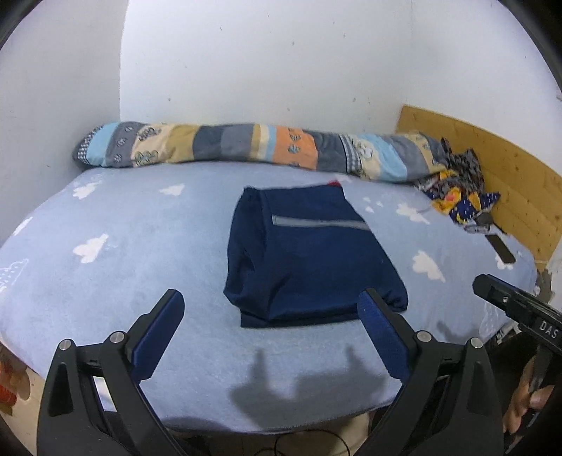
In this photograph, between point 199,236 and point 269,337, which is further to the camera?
point 199,236

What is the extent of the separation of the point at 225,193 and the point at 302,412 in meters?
0.524

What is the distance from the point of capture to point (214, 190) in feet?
1.923

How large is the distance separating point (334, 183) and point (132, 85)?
1336 millimetres

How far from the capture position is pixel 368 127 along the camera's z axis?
49.79 inches

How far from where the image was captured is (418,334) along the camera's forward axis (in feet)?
0.210

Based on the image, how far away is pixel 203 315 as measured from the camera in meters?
0.264

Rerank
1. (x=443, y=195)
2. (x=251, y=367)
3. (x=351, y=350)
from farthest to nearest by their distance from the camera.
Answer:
1. (x=443, y=195)
2. (x=351, y=350)
3. (x=251, y=367)

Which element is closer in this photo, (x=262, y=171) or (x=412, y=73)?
(x=262, y=171)

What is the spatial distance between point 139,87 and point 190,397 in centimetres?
148.8

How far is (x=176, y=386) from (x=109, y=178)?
0.788 meters

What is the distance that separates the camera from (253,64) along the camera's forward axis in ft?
3.215

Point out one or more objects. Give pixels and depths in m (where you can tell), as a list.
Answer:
- light blue bed [140, 253]: 0.346 m
- dark phone [502, 249]
- navy blue garment [309, 255]: 0.328 m
- wooden headboard [509, 175]
- long patchwork bolster [253, 147]: 0.761 m

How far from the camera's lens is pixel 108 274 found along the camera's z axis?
29.2cm

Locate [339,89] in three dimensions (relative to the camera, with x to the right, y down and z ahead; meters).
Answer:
(0.437, -0.886, 1.108)

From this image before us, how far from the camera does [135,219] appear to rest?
17.12 inches

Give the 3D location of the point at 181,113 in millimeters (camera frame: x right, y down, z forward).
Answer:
(-532, -700, 1087)

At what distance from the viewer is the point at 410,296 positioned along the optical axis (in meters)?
0.310
